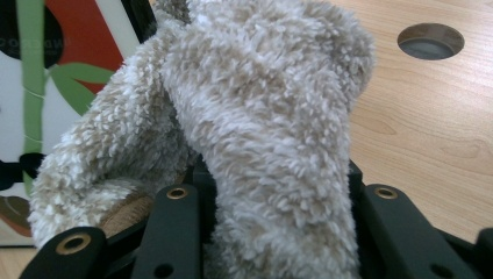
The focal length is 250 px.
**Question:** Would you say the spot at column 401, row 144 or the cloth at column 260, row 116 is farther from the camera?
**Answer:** the spot at column 401, row 144

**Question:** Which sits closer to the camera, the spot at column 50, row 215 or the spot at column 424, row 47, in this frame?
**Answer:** the spot at column 50, row 215

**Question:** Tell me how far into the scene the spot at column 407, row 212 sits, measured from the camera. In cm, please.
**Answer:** 6.6 cm

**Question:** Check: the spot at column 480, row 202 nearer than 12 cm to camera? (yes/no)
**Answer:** no

